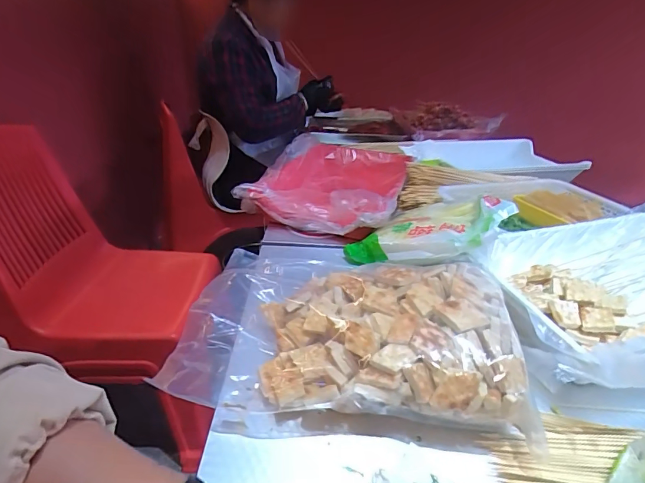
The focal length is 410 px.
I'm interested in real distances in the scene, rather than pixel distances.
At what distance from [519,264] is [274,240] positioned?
15.72 inches

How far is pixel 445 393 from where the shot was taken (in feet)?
1.182

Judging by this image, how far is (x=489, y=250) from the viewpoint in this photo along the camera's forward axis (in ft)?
1.941

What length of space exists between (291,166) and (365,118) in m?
0.697

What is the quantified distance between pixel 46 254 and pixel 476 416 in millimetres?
935

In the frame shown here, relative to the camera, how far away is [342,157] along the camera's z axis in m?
1.015

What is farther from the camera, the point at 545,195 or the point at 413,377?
the point at 545,195

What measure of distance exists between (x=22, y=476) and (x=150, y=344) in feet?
2.045

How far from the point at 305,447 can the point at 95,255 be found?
815mm

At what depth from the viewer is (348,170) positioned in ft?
3.193

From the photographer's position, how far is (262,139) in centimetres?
123.6

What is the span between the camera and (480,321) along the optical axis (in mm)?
400

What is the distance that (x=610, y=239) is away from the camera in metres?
0.628

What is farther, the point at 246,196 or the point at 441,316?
the point at 246,196

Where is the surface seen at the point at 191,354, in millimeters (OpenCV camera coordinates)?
(-140, 121, 437)

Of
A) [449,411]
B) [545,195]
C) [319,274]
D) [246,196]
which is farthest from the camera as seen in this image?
[545,195]

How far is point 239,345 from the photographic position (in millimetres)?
452

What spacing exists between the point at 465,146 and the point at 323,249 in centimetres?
69.4

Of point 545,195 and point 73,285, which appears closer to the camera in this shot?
point 545,195

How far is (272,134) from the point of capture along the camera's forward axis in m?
1.220

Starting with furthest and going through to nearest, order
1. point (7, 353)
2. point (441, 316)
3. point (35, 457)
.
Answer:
point (441, 316)
point (7, 353)
point (35, 457)

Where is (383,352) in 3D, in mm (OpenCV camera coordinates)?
(56, 101, 373)

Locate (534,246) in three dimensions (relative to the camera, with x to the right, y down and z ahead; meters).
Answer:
(0.320, 0.008, 0.617)
